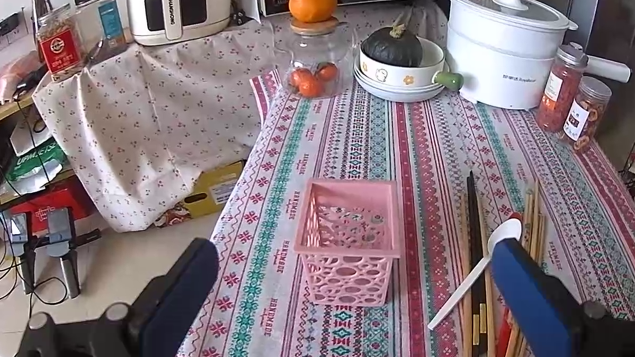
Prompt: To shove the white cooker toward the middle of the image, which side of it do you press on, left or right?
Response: right

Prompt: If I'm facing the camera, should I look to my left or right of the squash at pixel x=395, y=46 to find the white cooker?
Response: left

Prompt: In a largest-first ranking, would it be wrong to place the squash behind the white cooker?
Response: no

